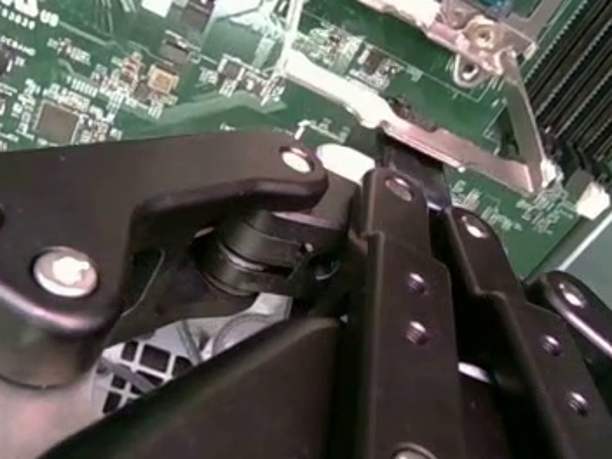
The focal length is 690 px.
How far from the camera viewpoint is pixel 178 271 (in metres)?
0.111

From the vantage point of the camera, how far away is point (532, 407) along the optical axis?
0.282 ft

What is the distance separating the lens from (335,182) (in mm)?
129

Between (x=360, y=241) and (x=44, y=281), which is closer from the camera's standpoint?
(x=44, y=281)

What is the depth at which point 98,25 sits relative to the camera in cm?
19.1

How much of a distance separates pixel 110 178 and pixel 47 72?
0.126 metres

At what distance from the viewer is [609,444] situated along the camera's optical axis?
3.29 inches

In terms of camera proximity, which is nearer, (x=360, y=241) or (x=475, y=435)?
(x=475, y=435)

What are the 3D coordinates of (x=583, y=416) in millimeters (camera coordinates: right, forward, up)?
(35, 87, -23)

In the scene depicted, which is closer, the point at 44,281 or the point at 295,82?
the point at 44,281

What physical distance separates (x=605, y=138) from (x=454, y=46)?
0.187 ft

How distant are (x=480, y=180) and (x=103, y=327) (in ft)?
0.539

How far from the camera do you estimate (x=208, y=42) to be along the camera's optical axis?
19.2 cm

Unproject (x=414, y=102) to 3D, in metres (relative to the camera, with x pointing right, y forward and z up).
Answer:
(0.032, 0.201, 0.038)

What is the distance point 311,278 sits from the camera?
119mm

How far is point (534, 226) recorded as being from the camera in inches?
8.91

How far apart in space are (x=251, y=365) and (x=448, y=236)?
0.187 feet

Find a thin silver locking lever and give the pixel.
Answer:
(530, 128)
